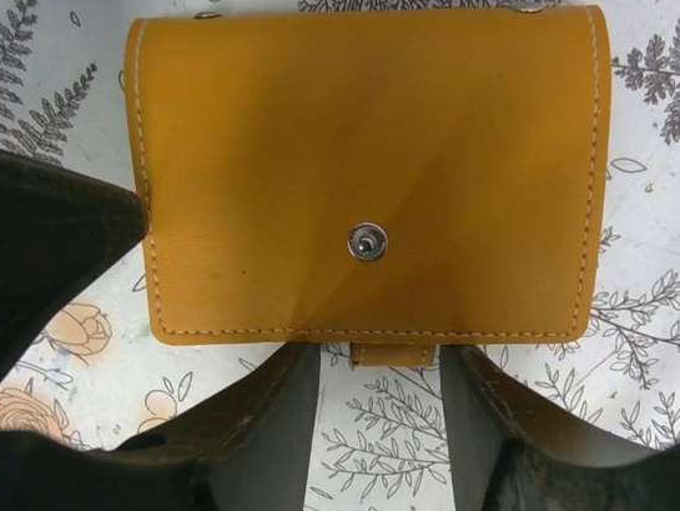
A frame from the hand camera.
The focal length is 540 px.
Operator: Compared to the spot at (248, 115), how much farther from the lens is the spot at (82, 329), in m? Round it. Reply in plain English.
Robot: The spot at (82, 329) is farther by 0.04 m.
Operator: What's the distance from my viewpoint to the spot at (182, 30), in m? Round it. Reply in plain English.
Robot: 0.12 m or so.
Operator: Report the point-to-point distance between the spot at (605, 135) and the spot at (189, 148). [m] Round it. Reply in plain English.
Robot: Somewhere around 0.09 m.
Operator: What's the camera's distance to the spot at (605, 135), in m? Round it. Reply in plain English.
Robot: Somewhere near 0.11 m.
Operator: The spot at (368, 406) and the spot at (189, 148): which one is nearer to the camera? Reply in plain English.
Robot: The spot at (189, 148), I think.
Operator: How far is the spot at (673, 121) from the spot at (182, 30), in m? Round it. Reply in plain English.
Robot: Around 0.12 m.
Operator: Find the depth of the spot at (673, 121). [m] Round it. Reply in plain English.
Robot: Approximately 0.13 m.
